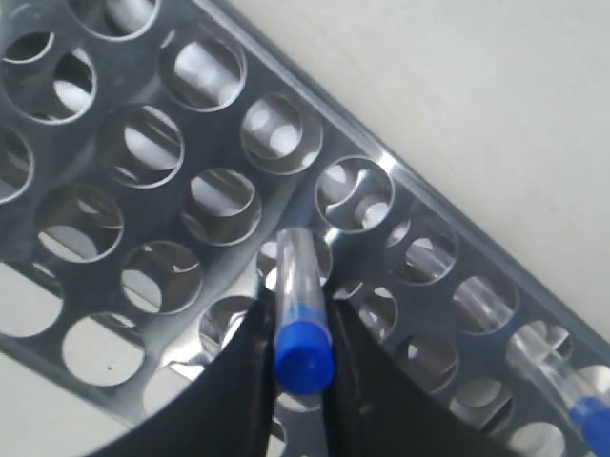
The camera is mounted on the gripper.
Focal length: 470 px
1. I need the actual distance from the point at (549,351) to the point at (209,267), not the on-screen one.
roughly 10.7 centimetres
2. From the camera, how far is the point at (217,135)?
roughly 12.2 centimetres
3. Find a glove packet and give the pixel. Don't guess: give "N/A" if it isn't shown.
N/A
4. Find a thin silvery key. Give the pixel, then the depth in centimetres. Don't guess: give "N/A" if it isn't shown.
N/A
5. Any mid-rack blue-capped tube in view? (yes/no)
yes
